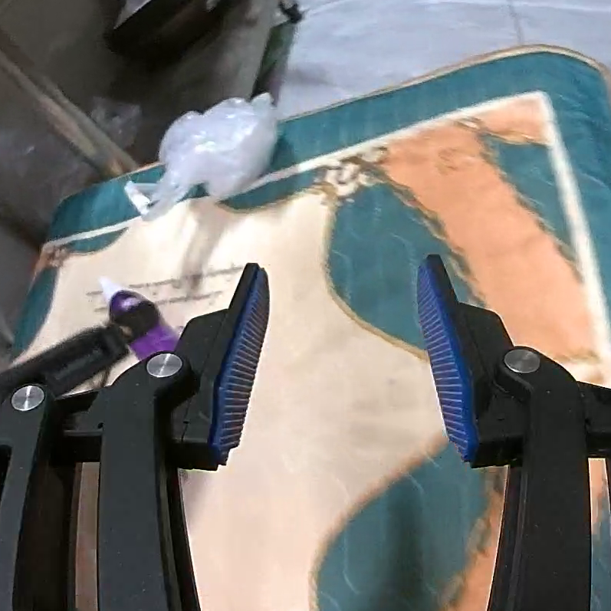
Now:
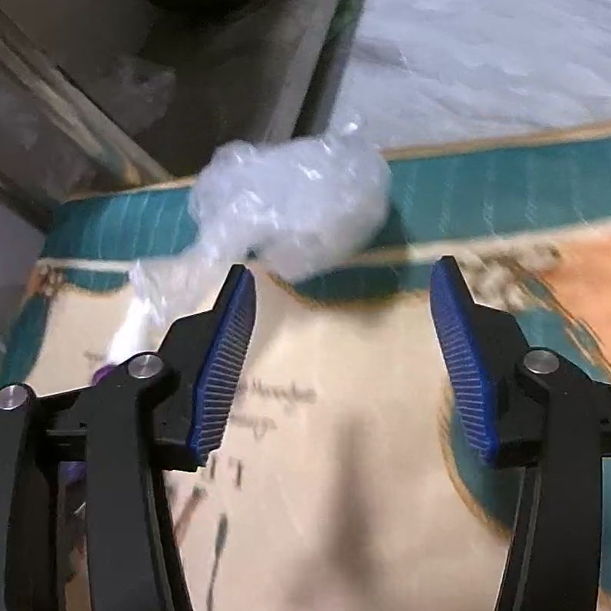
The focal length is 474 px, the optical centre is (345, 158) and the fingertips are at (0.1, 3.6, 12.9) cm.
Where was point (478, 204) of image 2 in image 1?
[338, 132]
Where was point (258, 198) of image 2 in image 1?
[201, 135]
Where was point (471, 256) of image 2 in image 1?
[333, 161]
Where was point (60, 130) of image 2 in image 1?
[62, 136]
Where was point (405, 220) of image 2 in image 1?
[295, 150]
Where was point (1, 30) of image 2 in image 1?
[18, 62]
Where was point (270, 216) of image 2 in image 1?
[209, 146]
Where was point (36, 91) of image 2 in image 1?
[45, 105]
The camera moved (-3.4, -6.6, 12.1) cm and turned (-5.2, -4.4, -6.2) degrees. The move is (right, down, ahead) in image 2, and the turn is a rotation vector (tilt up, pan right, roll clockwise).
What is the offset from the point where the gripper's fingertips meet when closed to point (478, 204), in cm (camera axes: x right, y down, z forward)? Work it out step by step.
In image 1: (338, 132)
Lens distortion: small
Without the rotation = (338, 132) rotated by (5.2, 4.4, 6.2) degrees = (380, 90)
Disparity in y = 90 − 204 = -114 px
Pixels from centre = 90 − 158 = -68 px
Depth = (focal length × move down − pixels from centre × move ahead) / disparity = (474 × (-6.6) − (-68) × 12.1) / (-114) = (-3128.4 − (-822.8)) / (-114) = -2305.6 / (-114) = 20.2 cm
Right of the camera ≈ 5.9 cm
Down from the camera ≈ 2.0 cm
From the fingertips = (right, down, depth) − fingertips = (5.9, 2.0, 20.2) − (0.1, 3.6, 12.9) = (5.8, -1.6, 7.3) cm
Between the fingers? no
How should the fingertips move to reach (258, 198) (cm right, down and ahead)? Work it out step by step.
In image 1: (201, 135)
Lens distortion: small
Without the rotation = (201, 135) rotated by (5.2, 4.4, 6.2) degrees = (244, 79)
Disparity in y = 79 − 198 = -119 px
Pixels from centre = 79 − 158 = -79 px
Depth = (focal length × move down − pixels from centre × move ahead) / disparity = (474 × (-6.6) − (-79) × 12.1) / (-119) = (-3128.4 − (-955.9)) / (-119) = -2172.5 / (-119) = 18.3 cm
Right of the camera = (x − centre x) × depth / focal length = (258 − 345) × 18.3 / 474 = -3.4 cm
Down from the camera = (y − centre y) × depth / focal length = (198 − 158) × 18.3 / 474 = 1.5 cm
From the fingertips = (right, down, depth) − fingertips = (-3.4, 1.5, 18.3) − (0.1, 3.6, 12.9) = (-3.5, -2.1, 5.4) cm
Between the fingers? no
